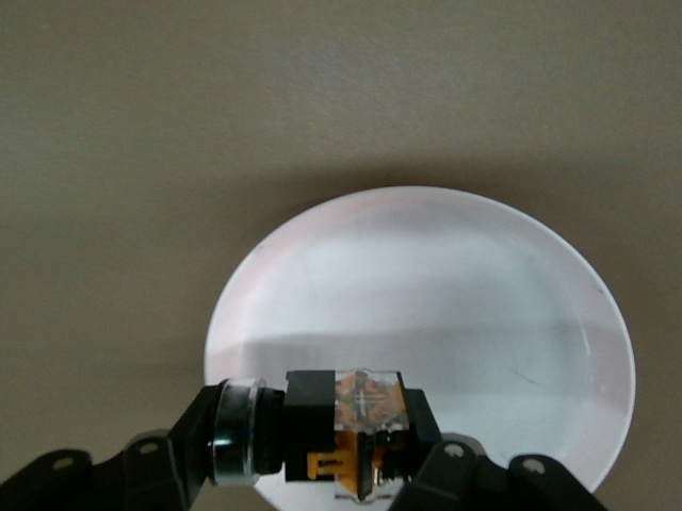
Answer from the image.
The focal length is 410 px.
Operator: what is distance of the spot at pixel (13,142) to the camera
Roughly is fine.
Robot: 20 cm.
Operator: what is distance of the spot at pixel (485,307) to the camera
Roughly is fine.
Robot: 18 cm.
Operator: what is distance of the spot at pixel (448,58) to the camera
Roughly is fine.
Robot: 16 cm.
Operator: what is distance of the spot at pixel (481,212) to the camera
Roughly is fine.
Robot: 16 cm.
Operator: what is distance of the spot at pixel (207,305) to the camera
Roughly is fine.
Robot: 21 cm.
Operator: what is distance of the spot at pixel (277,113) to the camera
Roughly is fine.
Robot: 18 cm.
